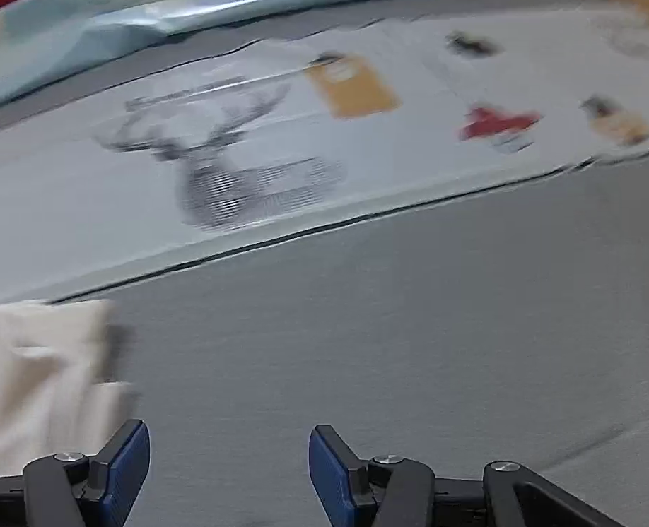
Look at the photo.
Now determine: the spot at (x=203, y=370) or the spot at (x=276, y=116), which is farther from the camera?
The spot at (x=276, y=116)
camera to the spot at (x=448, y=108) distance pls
45.5 centimeters
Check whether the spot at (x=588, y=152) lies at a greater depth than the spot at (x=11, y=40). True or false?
False
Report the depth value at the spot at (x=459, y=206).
36.5 centimeters
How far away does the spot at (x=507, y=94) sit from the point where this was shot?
47.0 centimeters
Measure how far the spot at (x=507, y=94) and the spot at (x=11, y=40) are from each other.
69.1 centimeters
